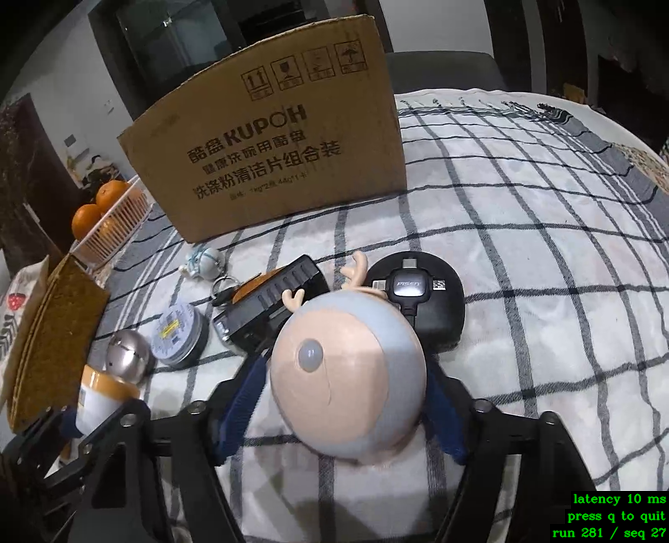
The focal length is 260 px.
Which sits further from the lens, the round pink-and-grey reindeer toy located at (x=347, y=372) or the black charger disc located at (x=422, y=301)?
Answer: The black charger disc
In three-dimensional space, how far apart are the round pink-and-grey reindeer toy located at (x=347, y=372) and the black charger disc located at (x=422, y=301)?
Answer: Approximately 2.0 in
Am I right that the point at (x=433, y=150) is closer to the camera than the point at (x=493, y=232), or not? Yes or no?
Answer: No
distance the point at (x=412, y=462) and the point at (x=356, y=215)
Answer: Approximately 7.0 in
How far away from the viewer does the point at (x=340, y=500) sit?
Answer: Approximately 3.5 in
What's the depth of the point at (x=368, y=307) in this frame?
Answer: Approximately 3.7 in
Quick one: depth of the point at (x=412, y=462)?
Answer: Approximately 3.6 in
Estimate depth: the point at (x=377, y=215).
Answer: Approximately 7.7 in
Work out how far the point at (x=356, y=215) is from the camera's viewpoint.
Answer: Approximately 8.0 in
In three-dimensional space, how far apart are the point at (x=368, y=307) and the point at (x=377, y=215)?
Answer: Approximately 4.8 in
